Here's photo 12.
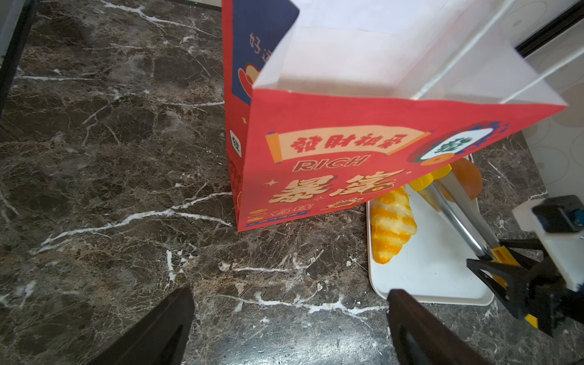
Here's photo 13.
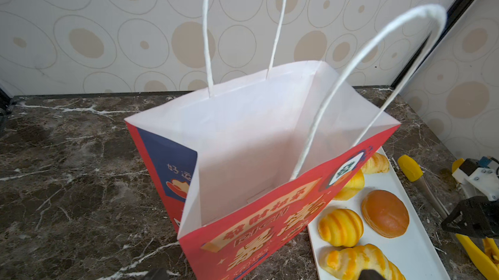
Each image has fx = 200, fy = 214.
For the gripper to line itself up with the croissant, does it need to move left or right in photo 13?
Right.
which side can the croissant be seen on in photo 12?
Right.
